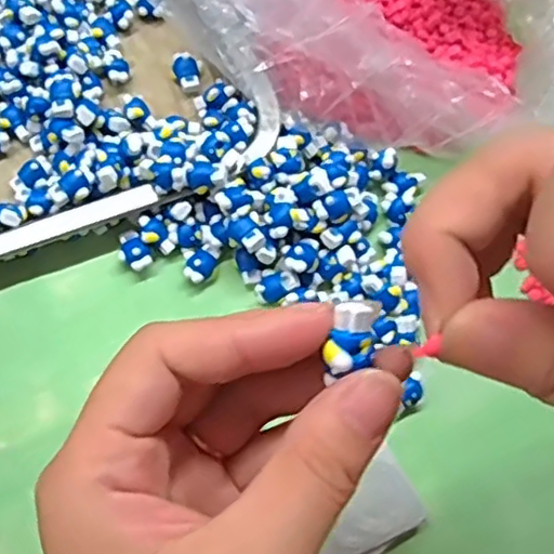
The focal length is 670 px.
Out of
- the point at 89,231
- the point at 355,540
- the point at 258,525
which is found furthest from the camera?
the point at 89,231

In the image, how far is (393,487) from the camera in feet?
0.967

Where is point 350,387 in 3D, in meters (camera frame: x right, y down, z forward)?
(0.016, 0.026, 0.159)

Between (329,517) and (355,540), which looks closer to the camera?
(329,517)

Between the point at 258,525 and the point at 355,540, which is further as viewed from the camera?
the point at 355,540

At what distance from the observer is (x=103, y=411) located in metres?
0.153

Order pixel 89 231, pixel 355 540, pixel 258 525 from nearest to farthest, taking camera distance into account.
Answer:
pixel 258 525, pixel 355 540, pixel 89 231

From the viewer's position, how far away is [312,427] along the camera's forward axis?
0.156 metres

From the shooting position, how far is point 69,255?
1.042 ft

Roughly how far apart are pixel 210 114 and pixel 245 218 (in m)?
0.068

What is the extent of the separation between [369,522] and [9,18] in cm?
29.7

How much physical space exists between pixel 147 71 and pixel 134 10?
0.127 ft

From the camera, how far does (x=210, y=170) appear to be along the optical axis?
12.16 inches

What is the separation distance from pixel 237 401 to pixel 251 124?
0.184 metres

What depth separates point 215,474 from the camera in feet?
0.590

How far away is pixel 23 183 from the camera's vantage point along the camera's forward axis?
1.046ft

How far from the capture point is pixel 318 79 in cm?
33.0

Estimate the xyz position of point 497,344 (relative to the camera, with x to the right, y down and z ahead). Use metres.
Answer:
(0.047, 0.015, 0.150)

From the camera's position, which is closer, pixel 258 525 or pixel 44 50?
pixel 258 525

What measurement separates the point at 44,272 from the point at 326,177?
0.466 ft

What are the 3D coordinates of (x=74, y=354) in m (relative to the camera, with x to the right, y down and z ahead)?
(-0.096, 0.037, 0.304)

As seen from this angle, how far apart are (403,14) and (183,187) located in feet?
0.518

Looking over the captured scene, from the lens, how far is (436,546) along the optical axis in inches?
11.51
